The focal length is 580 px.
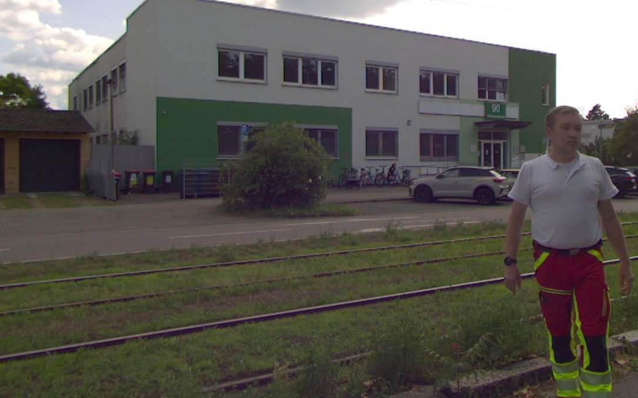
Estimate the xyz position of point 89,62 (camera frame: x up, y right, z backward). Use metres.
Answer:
(9.53, -16.53, -43.03)

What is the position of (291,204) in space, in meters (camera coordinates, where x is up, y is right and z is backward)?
(-0.16, -0.86, -18.88)

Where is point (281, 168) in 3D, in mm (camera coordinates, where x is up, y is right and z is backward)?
(957, -1205, -19237)

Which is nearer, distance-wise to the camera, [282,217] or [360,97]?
[282,217]

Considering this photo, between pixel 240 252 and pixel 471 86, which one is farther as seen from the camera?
pixel 471 86

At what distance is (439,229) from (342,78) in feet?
75.1

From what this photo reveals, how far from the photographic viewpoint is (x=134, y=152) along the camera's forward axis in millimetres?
28094

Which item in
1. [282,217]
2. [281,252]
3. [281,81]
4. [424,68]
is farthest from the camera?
[424,68]

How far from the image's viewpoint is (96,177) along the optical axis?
24956 millimetres

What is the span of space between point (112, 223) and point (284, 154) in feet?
22.5

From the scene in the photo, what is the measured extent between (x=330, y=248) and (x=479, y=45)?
32.6 meters

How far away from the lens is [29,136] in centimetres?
2605

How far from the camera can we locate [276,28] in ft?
102

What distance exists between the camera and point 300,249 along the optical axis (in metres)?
9.75

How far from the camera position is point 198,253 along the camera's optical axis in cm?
920

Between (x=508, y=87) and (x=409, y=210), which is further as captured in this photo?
(x=508, y=87)

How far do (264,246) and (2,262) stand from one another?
3.72 meters

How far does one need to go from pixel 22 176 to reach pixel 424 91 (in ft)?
74.0

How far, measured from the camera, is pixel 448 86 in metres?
40.1

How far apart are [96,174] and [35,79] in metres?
22.2

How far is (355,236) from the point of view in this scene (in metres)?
10.7

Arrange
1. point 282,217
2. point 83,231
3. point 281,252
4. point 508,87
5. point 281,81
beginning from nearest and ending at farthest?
point 281,252
point 83,231
point 282,217
point 281,81
point 508,87

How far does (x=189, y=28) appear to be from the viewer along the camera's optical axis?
1131 inches
